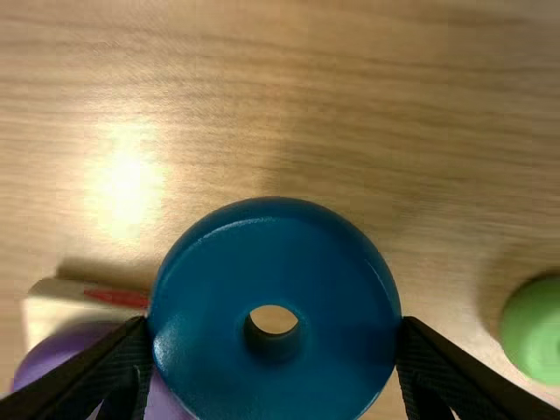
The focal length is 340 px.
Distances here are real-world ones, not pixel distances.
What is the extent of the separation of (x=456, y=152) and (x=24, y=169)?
187 mm

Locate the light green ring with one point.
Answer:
(529, 337)

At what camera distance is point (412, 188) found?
148mm

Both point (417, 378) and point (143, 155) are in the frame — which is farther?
point (143, 155)

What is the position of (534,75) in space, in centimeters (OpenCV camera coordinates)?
(10.1, -5.3, 13.1)

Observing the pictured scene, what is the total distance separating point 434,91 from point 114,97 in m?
0.128

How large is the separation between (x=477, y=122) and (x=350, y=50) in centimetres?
6.0

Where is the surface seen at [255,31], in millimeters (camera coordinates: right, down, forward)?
(-7, -68, 127)

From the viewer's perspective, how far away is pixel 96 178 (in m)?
0.150

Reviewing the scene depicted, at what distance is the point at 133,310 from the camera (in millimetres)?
147

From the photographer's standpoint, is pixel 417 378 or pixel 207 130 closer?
pixel 417 378

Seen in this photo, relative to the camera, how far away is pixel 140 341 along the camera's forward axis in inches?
2.98

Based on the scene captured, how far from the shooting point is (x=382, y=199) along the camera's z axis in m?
0.150

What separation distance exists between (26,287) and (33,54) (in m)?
0.112

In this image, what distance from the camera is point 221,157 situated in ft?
0.476

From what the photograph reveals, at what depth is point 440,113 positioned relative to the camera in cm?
13.6

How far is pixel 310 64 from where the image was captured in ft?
0.430

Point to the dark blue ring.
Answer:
[332, 262]

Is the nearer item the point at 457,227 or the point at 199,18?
the point at 199,18
